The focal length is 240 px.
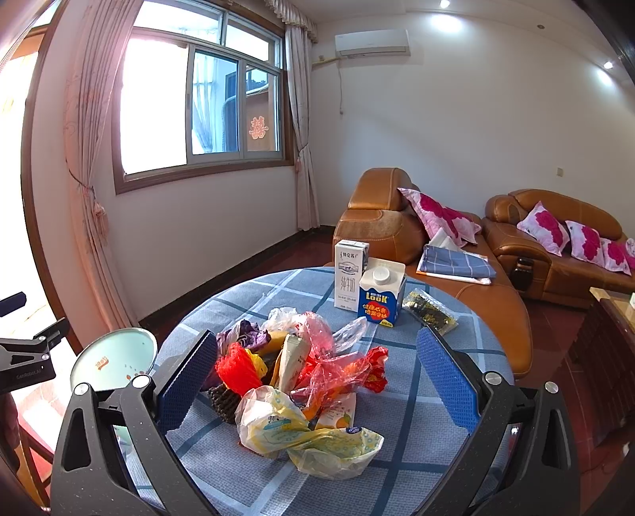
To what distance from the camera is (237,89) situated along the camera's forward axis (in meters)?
1.651

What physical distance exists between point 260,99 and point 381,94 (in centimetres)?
128.4

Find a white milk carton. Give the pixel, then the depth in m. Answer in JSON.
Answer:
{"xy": [349, 274], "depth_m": 0.452}

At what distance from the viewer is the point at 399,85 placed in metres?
2.021

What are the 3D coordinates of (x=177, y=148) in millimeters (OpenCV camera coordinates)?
(-915, -752, 1335)

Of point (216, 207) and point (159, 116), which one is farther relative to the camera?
point (216, 207)

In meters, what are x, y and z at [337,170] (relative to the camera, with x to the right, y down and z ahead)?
(0.267, -1.026, 2.649)

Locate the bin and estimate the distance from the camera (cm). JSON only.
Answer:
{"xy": [115, 357], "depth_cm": 38.5}

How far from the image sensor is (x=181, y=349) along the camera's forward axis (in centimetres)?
35.3

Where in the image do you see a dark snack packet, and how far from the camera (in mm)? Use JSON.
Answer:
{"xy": [429, 314], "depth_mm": 422}

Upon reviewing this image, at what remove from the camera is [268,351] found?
0.322 meters

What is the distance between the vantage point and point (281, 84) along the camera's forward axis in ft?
6.888

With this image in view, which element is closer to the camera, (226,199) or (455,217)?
(455,217)

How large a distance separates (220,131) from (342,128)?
141.0cm

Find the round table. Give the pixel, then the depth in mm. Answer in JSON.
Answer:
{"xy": [405, 401], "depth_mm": 268}

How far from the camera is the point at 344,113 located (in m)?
2.391

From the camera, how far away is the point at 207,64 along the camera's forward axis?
1.315m

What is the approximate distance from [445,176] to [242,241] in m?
2.108

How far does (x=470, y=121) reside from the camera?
184.1cm

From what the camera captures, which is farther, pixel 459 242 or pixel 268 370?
pixel 459 242

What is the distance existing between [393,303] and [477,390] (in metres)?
0.357
